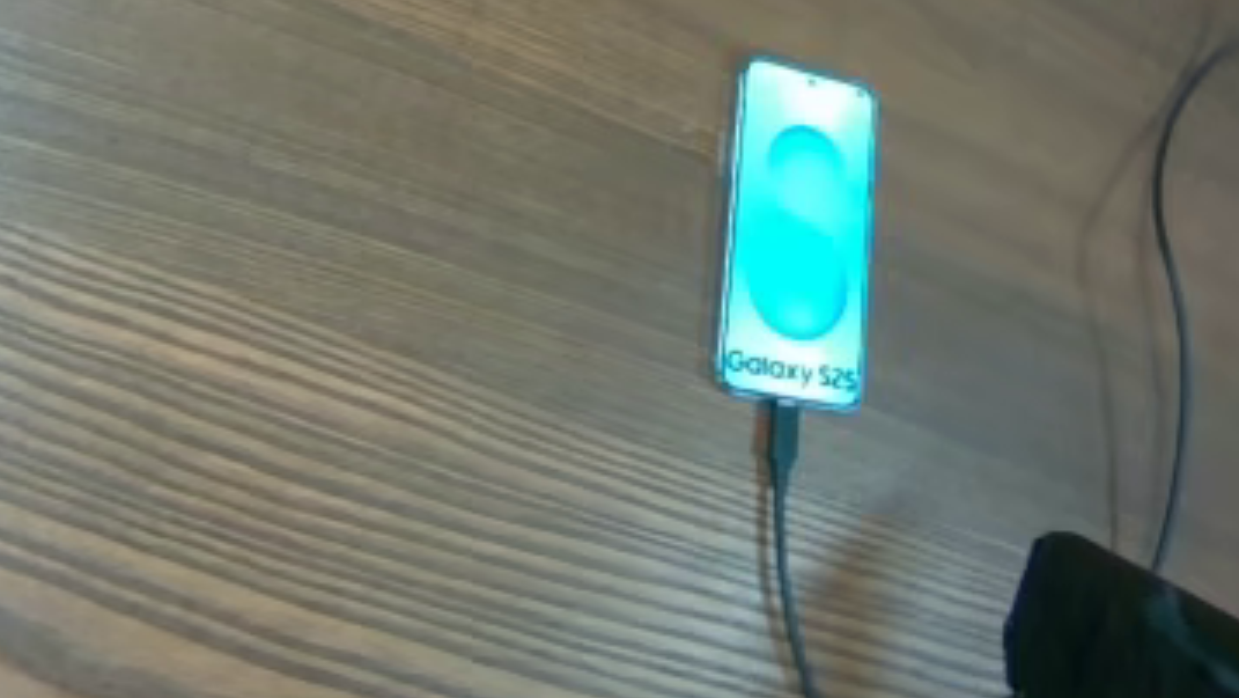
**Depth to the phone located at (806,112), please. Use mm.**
493

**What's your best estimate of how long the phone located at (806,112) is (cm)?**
14.1

